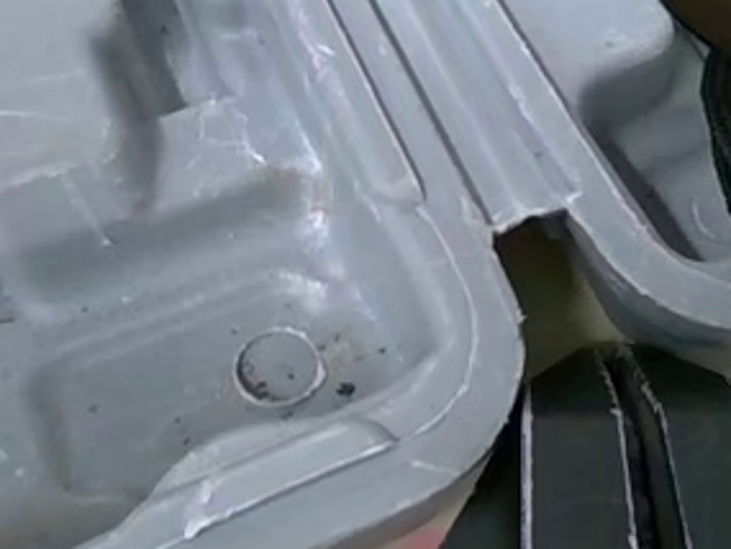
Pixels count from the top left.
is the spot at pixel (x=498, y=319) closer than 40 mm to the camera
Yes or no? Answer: no
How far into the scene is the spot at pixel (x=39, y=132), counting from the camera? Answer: roughly 94 mm
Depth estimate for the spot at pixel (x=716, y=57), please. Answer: roughly 98 mm
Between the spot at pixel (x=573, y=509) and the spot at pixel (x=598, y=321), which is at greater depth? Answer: the spot at pixel (x=598, y=321)
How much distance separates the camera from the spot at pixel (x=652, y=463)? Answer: roughly 73 mm
